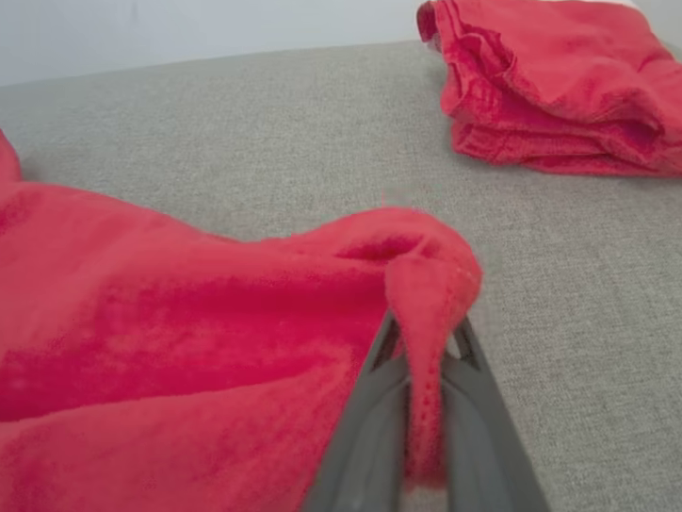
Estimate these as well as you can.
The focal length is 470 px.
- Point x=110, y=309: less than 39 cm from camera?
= Yes
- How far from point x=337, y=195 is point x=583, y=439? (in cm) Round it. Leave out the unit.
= 14
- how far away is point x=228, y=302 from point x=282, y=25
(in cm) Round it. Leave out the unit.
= 44
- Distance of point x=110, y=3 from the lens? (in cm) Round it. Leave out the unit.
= 50
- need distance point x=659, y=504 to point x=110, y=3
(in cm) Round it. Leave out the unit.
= 60
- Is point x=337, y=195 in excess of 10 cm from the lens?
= Yes
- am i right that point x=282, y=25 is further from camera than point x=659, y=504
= Yes
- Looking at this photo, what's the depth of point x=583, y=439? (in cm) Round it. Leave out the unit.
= 13
